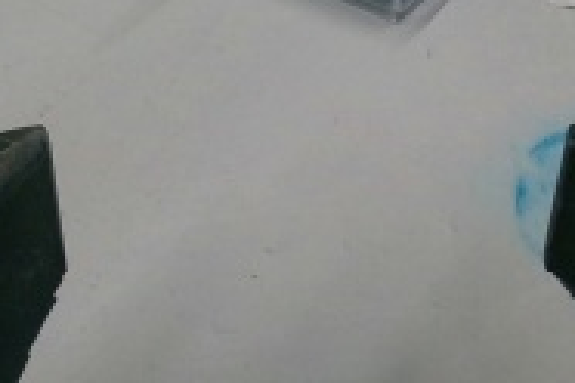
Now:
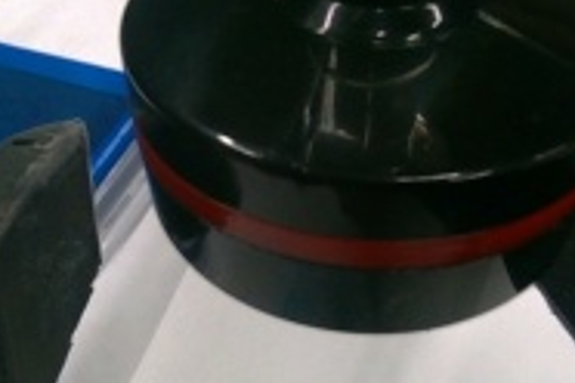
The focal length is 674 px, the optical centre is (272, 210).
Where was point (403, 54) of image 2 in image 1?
out of view
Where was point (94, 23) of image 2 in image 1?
out of view
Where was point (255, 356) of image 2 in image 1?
out of view
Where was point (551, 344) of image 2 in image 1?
out of view
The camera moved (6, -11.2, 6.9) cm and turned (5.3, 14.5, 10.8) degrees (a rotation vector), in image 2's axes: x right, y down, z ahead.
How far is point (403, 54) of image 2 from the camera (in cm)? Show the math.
Same point in image 1: out of view, so can't triangulate
Estimated depth: about 6.5 cm
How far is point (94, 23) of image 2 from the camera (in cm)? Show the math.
Same point in image 1: out of view, so can't triangulate
Estimated depth: about 25.4 cm
